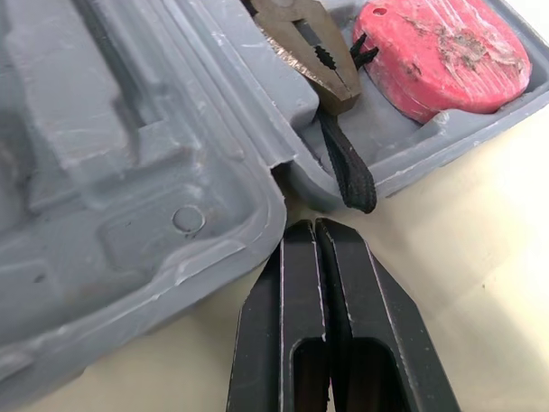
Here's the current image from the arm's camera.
what depth is point (200,95) at
Measure in metres.
=> 0.092 meters
How far into the scene is point (257,124), counting from the camera? Measure in metres.
=> 0.091 meters
How far is it from point (60,21) over to point (31,116)? Measure in metres.
=> 0.032 meters
At what distance from the camera does point (96,73) appear? Measure in metres.
=> 0.094 meters
What is the distance between the camera and point (31,116)? Measure in metres.
=> 0.084 meters
Ranking point (60,21) and point (540,75) by distance from the camera, which comes out farther?
=> point (540,75)
